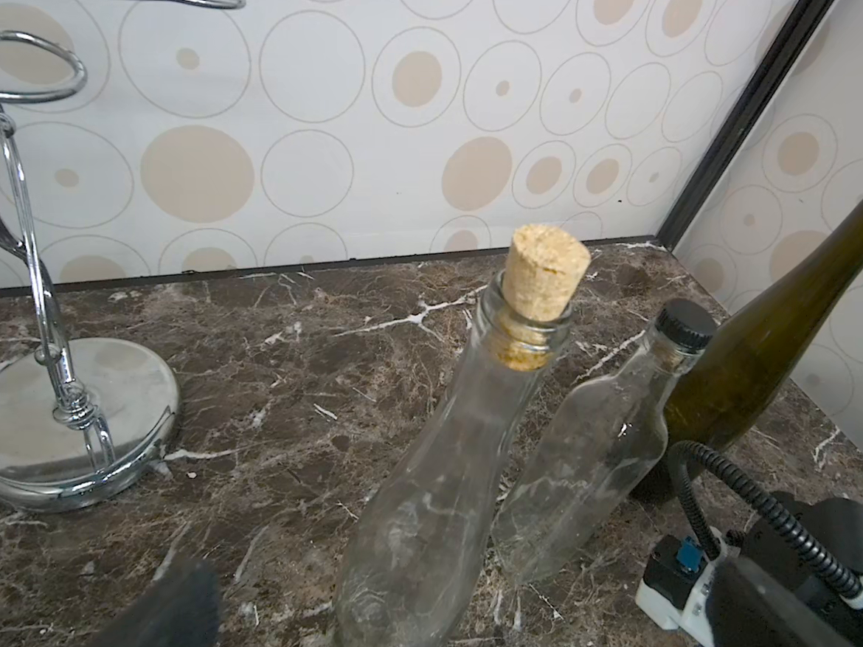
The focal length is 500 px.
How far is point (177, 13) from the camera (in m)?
0.42
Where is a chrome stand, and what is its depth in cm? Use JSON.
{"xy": [56, 456], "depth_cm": 36.6}
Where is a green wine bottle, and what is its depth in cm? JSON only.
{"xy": [720, 397], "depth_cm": 40.5}
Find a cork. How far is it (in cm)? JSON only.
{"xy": [548, 259], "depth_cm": 13.3}
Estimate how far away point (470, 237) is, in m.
0.74
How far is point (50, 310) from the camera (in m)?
0.32
